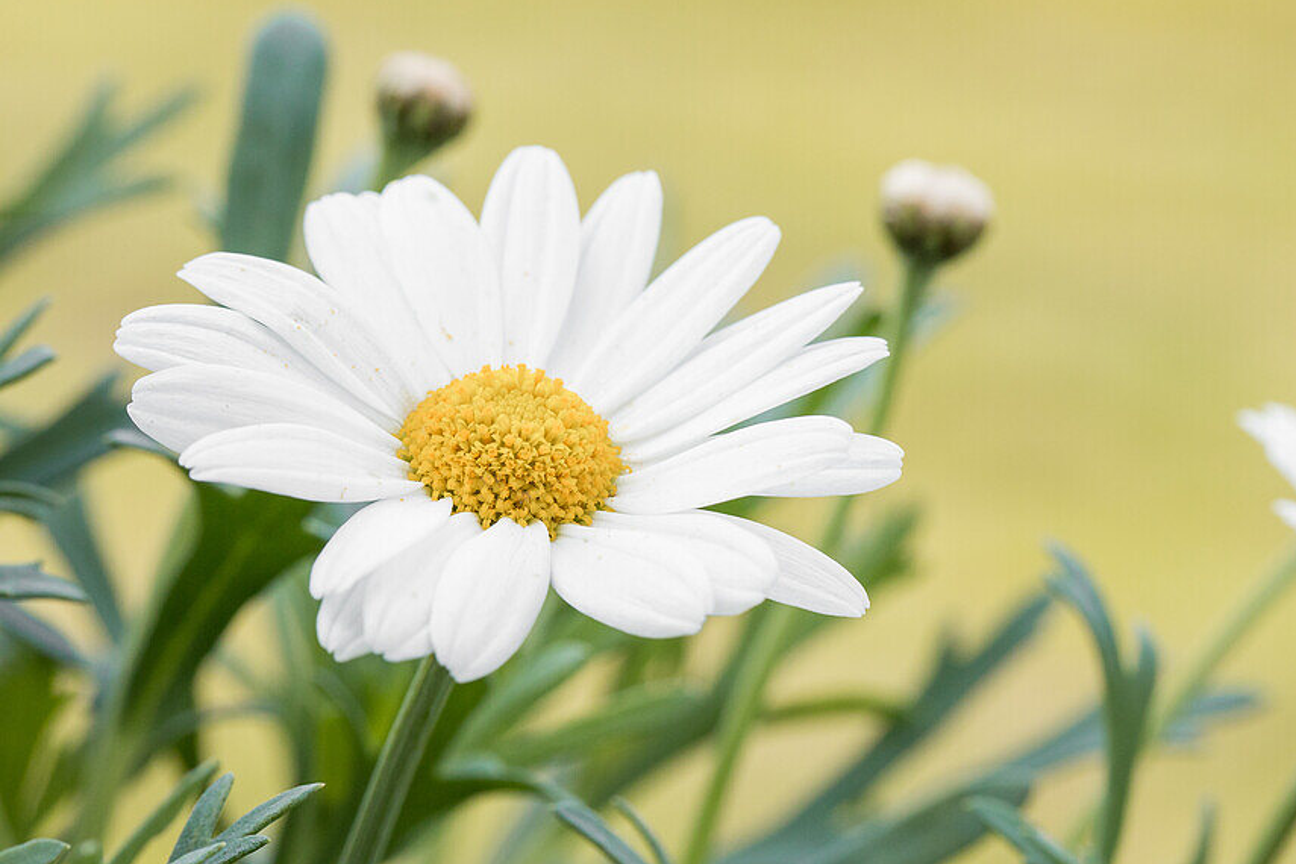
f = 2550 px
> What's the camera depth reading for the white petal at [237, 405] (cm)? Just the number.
14
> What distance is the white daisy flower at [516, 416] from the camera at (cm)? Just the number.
15
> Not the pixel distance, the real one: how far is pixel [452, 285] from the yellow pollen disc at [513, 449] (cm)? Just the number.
2
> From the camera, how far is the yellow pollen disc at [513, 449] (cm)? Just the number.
14
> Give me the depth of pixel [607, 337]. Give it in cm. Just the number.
16
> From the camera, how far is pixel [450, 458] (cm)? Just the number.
15
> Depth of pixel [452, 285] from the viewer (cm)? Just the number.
16
